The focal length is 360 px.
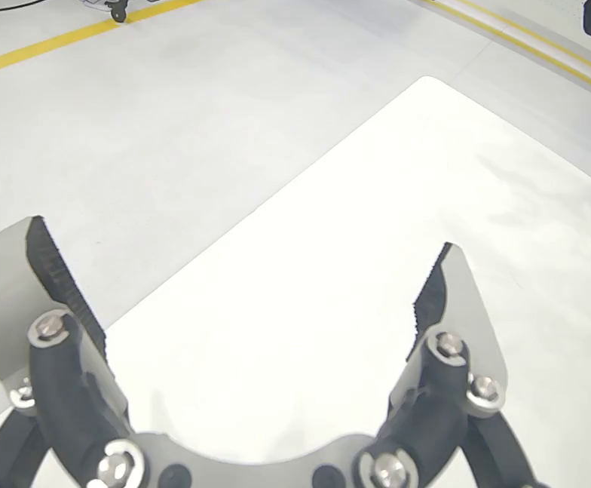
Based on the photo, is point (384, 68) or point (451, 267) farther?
point (384, 68)

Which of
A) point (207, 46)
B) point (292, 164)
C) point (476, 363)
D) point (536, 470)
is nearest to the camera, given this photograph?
point (476, 363)

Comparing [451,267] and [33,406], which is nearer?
[33,406]

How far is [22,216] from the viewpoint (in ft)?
3.27

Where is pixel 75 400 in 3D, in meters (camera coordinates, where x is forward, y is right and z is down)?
(0.064, -0.041, 0.029)

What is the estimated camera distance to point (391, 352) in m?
0.37

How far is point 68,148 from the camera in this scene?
1176 millimetres

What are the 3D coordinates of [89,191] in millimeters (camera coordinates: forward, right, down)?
(1099, -669, -168)

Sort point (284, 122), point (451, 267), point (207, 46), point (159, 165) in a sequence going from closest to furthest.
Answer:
point (451, 267), point (159, 165), point (284, 122), point (207, 46)

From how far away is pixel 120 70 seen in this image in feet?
4.83

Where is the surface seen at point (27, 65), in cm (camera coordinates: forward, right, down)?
(136.3, -114.0, -76.0)

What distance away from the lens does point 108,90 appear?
1.38 m

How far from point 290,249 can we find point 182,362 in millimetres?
168

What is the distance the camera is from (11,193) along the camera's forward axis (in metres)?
1.03

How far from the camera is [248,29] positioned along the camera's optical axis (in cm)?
189.3

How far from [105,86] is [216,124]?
0.51 metres

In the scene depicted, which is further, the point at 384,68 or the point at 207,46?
the point at 384,68

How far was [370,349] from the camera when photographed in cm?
36.8

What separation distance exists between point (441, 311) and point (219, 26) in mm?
2168

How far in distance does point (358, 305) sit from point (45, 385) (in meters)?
0.35

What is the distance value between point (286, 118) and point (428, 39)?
140.0 centimetres

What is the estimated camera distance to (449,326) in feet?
0.33

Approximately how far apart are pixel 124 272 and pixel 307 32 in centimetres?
175.3
